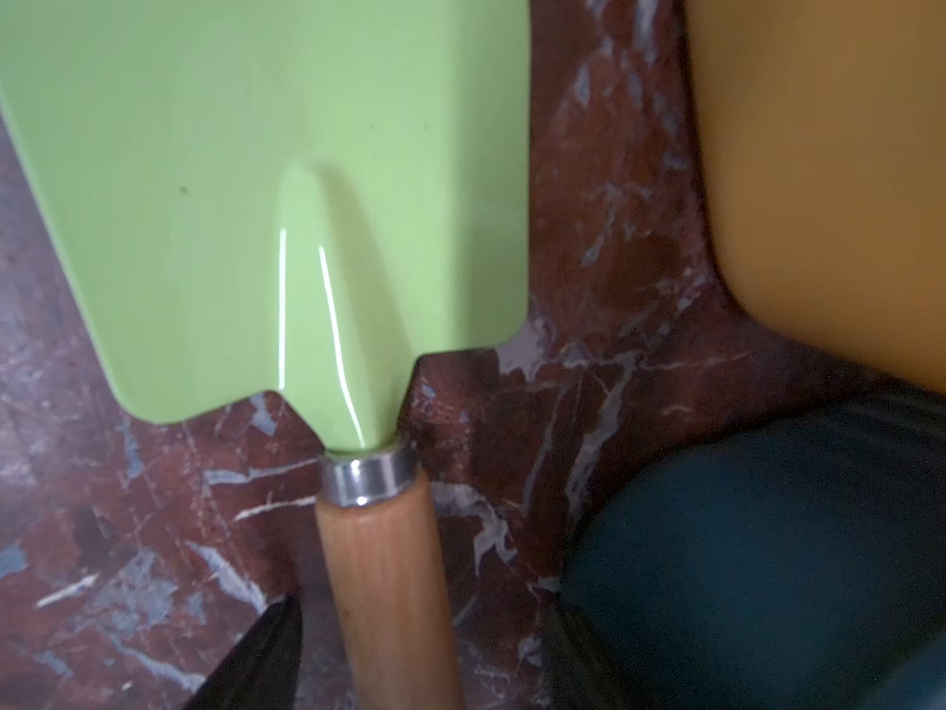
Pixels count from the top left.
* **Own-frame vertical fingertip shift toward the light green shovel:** Up.
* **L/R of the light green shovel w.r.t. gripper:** Left.
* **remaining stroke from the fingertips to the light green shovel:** 1 centimeter.
